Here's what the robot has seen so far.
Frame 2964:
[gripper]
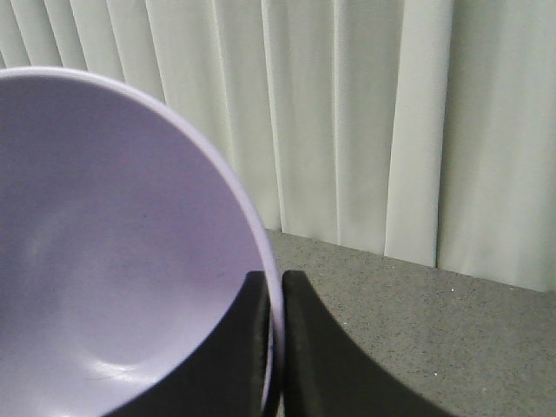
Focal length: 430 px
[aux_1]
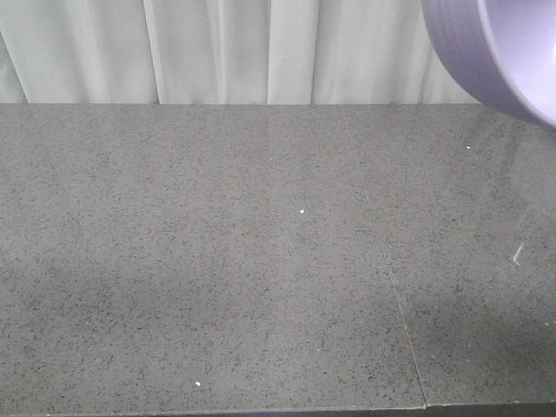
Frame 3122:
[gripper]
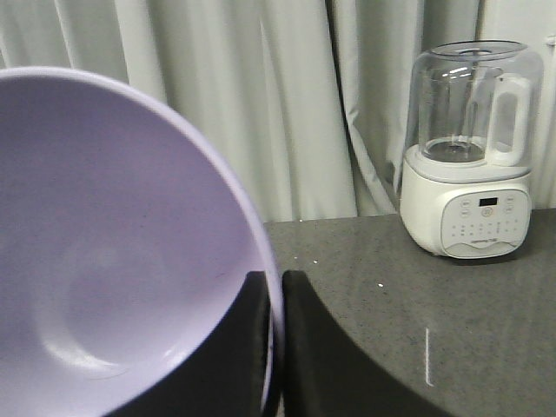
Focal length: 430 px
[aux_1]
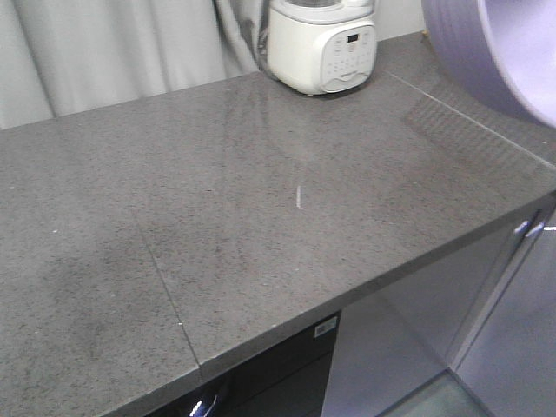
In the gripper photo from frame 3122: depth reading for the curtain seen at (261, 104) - 0.877 m
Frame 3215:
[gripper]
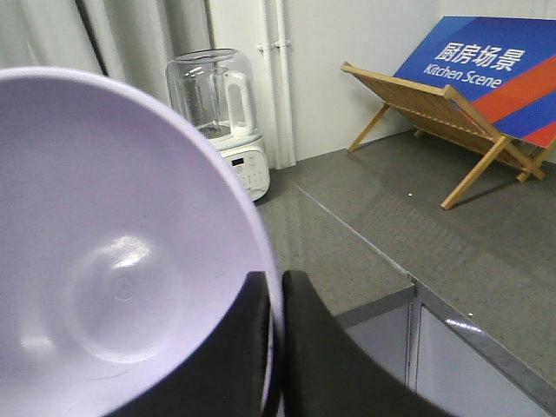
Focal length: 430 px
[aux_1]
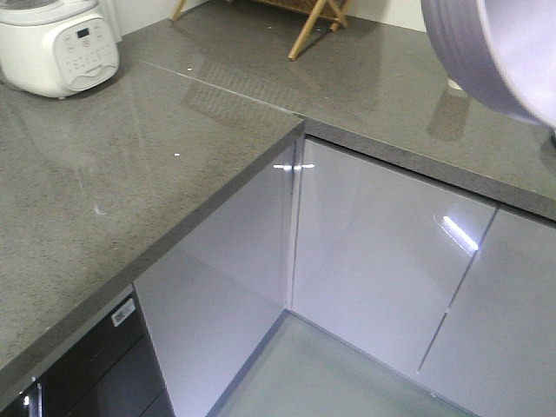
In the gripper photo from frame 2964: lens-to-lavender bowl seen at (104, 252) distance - 0.176 m
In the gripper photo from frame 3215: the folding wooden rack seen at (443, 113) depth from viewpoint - 0.952 m
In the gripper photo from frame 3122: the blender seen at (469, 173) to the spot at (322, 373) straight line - 0.719 m
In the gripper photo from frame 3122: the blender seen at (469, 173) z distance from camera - 0.715 m
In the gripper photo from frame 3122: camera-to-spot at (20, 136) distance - 0.145 m
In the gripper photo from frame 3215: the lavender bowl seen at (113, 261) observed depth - 0.172 m
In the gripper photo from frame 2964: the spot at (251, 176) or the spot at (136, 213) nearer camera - the spot at (136, 213)
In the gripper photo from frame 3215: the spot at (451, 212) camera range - 0.927 m
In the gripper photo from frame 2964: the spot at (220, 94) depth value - 0.881 m
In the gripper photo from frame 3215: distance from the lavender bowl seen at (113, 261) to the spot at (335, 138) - 1.190 m
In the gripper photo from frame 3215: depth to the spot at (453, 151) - 1.220 m
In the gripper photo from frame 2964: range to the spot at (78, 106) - 0.135 m
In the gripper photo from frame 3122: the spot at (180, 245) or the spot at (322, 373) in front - the spot at (322, 373)
